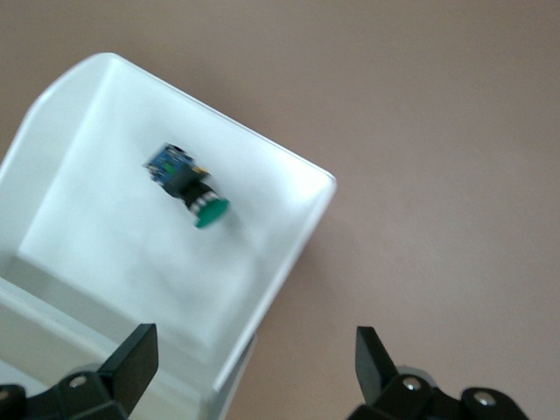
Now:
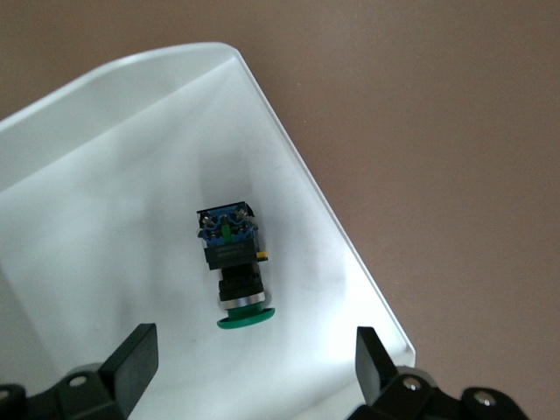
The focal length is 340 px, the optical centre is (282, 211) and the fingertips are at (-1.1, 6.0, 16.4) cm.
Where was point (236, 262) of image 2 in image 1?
[185, 182]
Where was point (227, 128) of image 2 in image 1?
[137, 108]
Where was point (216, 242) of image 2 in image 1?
[167, 178]
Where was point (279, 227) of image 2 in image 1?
[207, 149]
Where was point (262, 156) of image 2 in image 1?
[170, 112]
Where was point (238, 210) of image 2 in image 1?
[168, 151]
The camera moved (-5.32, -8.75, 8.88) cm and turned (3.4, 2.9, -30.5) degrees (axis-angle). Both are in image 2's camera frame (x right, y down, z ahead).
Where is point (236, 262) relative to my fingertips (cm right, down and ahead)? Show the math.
In image 1: (185, 182)
Lens distortion: small
Corrected for the turn = (185, 182) rotated by (-3.4, -2.9, 30.5) degrees = (191, 151)
Parallax in y = 151 - 262 = -111 px
Pixels from centre = 151 - 211 = -60 px
Depth = (focal length × move down - pixels from centre × move ahead) / parallax = (340 × (-8.75) - (-60) × 8.88) / (-111) = (-2975 - (-532.8)) / (-111) = -2442.2 / (-111) = 22.0 cm
Right of the camera = (x - centre x) × depth / focal length = (236 - 282) × 22.0 / 340 = -3.0 cm
Down from the camera = (y - centre y) × depth / focal length = (262 - 211) × 22.0 / 340 = 3.3 cm
From the fingertips = (right, down, depth) - fingertips = (-3.0, 3.3, 22.0) - (-1.1, 6.0, 16.4) = (-1.9, -2.7, 5.6) cm
Between the fingers? no
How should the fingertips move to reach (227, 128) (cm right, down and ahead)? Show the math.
In image 1: (137, 108)
Lens distortion: small
Corrected for the turn = (137, 108) rotated by (-3.4, -2.9, 30.5) degrees = (188, 64)
Parallax in y = 64 - 128 = -64 px
Pixels from centre = 64 - 211 = -147 px
Depth = (focal length × move down - pixels from centre × move ahead) / parallax = (340 × (-8.75) - (-147) × 8.88) / (-64) = (-2975 - (-1305.36)) / (-64) = -1669.64 / (-64) = 26.1 cm
Right of the camera = (x - centre x) × depth / focal length = (227 - 282) × 26.1 / 340 = -4.2 cm
Down from the camera = (y - centre y) × depth / focal length = (128 - 211) × 26.1 / 340 = -6.4 cm
From the fingertips = (right, down, depth) - fingertips = (-4.2, -6.4, 26.1) - (-1.1, 6.0, 16.4) = (-3.1, -12.4, 9.7) cm
Between the fingers? no
